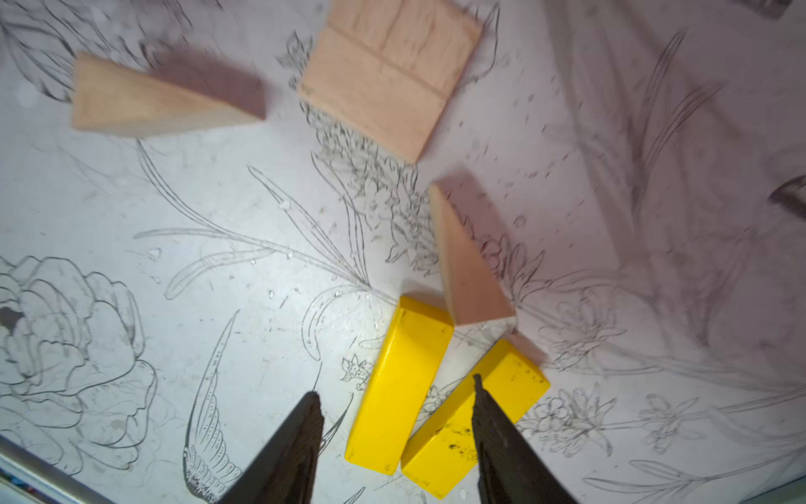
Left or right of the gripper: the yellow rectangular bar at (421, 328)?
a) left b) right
b)
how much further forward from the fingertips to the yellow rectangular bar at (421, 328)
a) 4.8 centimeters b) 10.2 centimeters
a)
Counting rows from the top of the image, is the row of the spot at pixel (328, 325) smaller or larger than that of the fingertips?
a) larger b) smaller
b)
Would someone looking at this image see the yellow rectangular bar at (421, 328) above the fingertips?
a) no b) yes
b)
